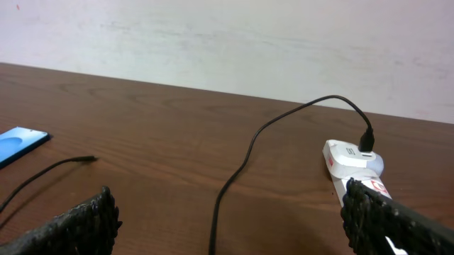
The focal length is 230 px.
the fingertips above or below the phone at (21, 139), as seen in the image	Below.
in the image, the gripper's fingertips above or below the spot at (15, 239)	Above.
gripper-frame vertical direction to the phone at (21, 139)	Down.
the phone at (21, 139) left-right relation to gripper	Left.
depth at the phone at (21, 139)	38 cm.
